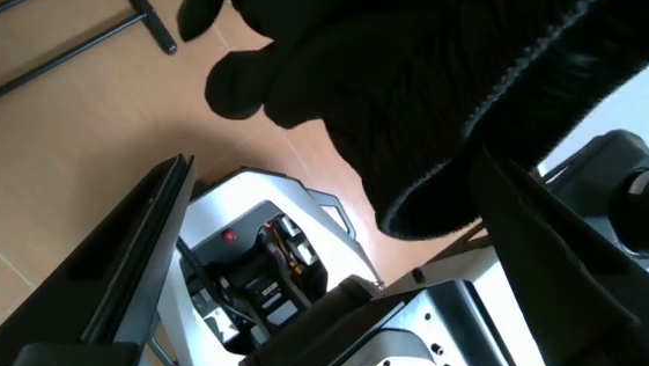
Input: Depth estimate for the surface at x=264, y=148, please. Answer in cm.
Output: Roughly 121.3 cm.
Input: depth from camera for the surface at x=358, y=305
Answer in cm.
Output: Roughly 41.3 cm.
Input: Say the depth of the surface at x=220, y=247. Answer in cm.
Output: Roughly 93.7 cm.
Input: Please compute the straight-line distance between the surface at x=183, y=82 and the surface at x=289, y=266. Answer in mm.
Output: Roughly 623 mm.
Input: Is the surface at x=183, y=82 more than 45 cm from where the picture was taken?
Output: Yes.
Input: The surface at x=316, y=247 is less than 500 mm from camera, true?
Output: No.
